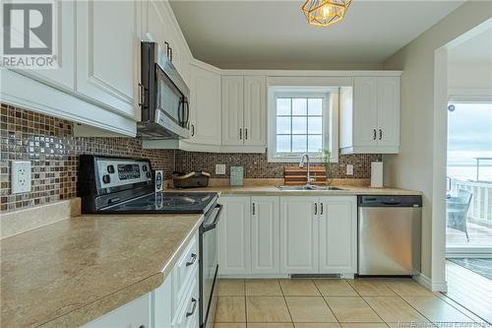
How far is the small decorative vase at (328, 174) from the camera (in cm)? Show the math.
Endpoints: (328, 164), (330, 185)
Real size ~ 24.6 cm
Size in the image = sqrt((330 - 328)**2 + (185 - 164)**2) = 21 px
Focal length ~ 290 px
Distance from the camera = focal length * real size / size in the image = 290 * 24.6 / 21 = 339.7 cm
